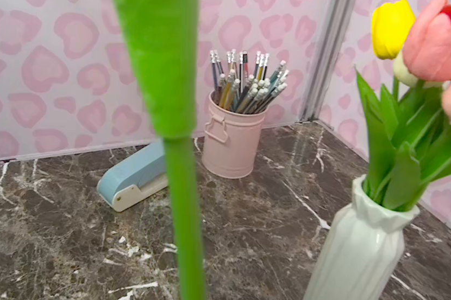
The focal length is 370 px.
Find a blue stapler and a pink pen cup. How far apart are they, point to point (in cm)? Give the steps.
Blue stapler: at (137, 177), depth ≈ 51.0 cm
Pink pen cup: at (231, 130), depth ≈ 55.8 cm
Gap across the image ≈ 14.9 cm
Depth gap = 55.8 - 51.0 = 4.8 cm
Straight-line distance = √(gap across the image² + depth gap²) = √(14.9² + 4.8²) = 15.7 cm
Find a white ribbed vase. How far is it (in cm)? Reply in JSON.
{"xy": [362, 252], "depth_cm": 30.4}
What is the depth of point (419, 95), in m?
0.245
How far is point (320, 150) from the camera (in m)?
0.714
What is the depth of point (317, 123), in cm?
80.3
